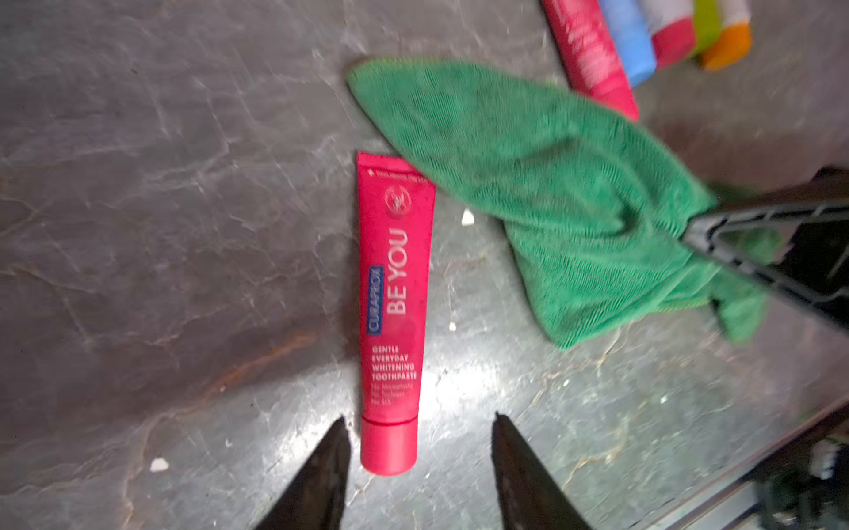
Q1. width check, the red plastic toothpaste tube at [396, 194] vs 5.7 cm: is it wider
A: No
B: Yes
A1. A

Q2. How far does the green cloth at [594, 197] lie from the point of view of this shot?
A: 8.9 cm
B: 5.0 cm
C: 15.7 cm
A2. C

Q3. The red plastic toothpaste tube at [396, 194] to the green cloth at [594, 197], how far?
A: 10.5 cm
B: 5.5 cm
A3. A

